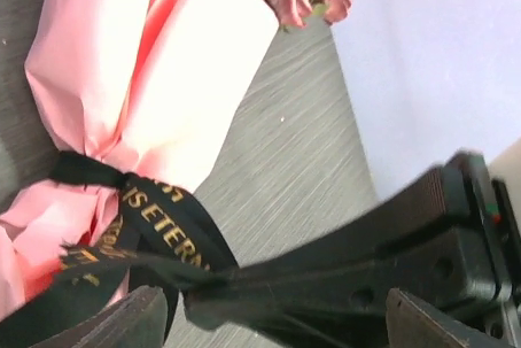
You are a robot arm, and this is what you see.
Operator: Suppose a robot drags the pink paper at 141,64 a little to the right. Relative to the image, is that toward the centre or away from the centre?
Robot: toward the centre
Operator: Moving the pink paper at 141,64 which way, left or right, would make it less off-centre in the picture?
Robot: right
